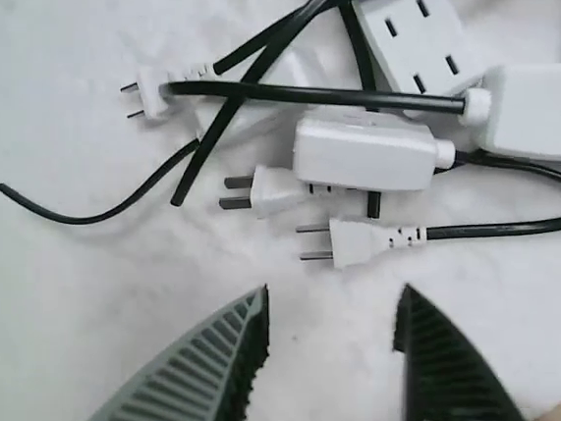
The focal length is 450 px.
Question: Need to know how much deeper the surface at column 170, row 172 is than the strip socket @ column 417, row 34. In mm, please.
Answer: Around 39mm

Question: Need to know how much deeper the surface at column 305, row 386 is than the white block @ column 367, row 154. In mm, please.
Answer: Around 46mm

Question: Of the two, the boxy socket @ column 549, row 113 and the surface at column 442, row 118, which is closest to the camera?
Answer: The boxy socket @ column 549, row 113

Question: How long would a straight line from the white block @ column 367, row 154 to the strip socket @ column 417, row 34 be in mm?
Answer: Around 46mm

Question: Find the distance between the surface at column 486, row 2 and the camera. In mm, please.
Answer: Around 152mm

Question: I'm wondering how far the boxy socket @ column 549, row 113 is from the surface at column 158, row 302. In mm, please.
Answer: Around 179mm

